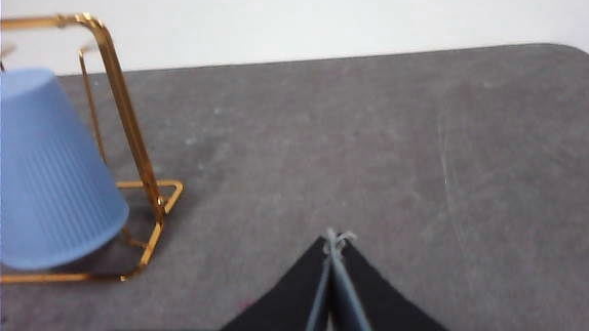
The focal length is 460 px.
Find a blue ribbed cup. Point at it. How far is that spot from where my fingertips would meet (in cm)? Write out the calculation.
Where the fingertips would meet: at (336, 246), depth ~ 13.4 cm
Blue ribbed cup: at (63, 207), depth ~ 27.8 cm
Ahead = object depth - fingertip depth = 27.8 - 13.4 = 14.4 cm
Right of the fingertips ~ -16.3 cm
Down from the fingertips ~ 0.4 cm
Distance = sqrt(ahead**2 + right**2 + down**2) = sqrt(14.4**2 + (-16.3)**2 + 0.4**2) = 21.8 cm
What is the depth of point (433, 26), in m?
0.734
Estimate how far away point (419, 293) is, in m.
0.303
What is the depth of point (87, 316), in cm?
30.1
